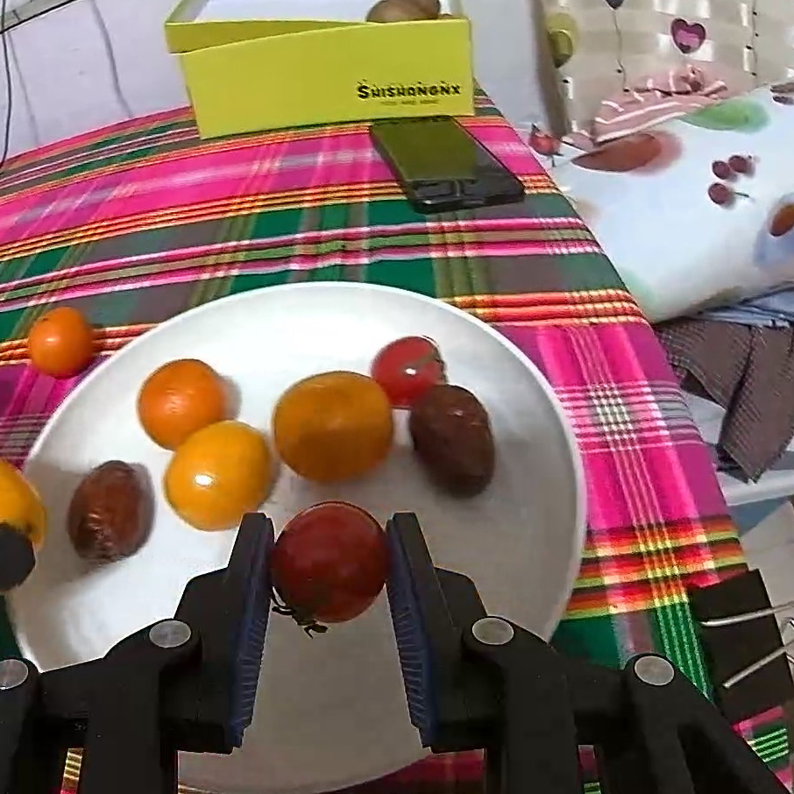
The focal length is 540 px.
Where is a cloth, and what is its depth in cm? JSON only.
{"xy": [240, 218], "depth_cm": 34.4}
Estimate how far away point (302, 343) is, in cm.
22.8
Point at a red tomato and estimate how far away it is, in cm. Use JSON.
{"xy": [329, 562], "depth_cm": 10.6}
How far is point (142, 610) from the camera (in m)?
0.161
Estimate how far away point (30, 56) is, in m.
0.594
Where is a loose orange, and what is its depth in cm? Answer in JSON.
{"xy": [62, 341], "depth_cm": 24.0}
